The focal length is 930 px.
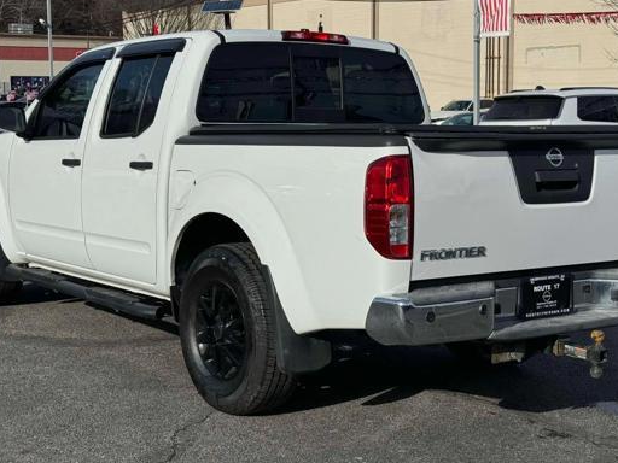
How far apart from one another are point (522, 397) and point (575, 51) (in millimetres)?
32108

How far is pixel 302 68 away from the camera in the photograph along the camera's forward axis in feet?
19.2

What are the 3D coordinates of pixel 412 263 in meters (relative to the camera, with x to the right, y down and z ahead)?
(0.45, 0.14, 4.07)

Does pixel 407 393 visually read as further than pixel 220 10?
No

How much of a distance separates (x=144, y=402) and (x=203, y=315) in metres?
0.59

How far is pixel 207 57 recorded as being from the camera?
541cm

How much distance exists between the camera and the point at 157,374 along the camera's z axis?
5.70 m

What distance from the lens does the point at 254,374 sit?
4.70m

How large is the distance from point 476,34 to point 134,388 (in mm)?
12940

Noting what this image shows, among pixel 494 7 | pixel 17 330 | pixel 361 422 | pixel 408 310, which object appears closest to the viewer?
pixel 408 310

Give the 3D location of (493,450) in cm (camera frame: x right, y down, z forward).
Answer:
(90, 107, 455)

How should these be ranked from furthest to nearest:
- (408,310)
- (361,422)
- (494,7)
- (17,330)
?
(494,7) > (17,330) > (361,422) > (408,310)

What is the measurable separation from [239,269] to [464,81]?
37744 mm

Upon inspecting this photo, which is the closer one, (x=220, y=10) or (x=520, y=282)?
(x=520, y=282)

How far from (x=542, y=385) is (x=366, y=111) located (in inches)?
81.4

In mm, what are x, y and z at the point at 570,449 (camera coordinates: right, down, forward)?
(1293, 1078, 4596)

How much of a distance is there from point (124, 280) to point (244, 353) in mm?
1309

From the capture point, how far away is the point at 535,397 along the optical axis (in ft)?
17.8

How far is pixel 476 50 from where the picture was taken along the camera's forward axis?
16.7 meters

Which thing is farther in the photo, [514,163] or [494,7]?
[494,7]

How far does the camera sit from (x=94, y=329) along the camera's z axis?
6.81 metres

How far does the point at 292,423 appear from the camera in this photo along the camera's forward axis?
4880mm

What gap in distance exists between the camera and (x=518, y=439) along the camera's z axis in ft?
15.4
